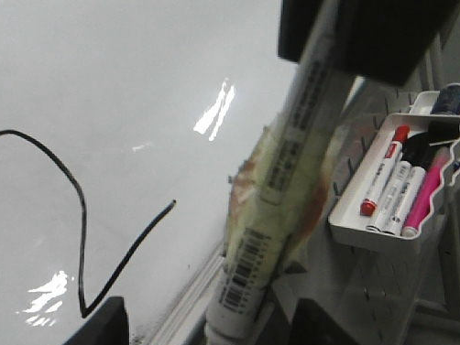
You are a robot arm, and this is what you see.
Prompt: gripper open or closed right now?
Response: I can't tell for sure, since only blurry dark parts of it show at the frame edges.

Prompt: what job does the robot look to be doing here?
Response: It looks like it's wiping or drawing on a whiteboard, though the exact step isn't clear.

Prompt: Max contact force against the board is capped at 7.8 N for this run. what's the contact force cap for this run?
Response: 7.8 N

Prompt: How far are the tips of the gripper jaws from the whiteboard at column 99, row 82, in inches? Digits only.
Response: 7.7

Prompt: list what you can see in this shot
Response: A white board with a dark curved line, a pale stick with dark printed marks, a crumpled yellowish-red thing behind it, and a white tray of pens.

